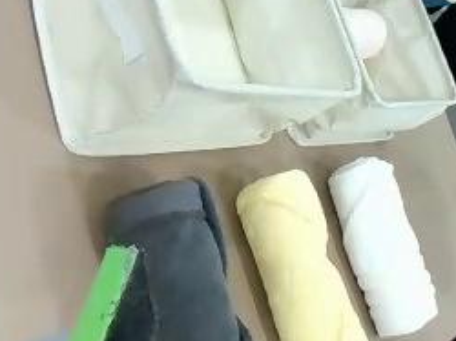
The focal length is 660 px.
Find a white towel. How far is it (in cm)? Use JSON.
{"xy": [383, 248], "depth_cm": 73.5}
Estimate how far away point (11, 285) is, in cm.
39.2
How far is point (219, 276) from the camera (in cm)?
46.7
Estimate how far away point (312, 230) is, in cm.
59.7
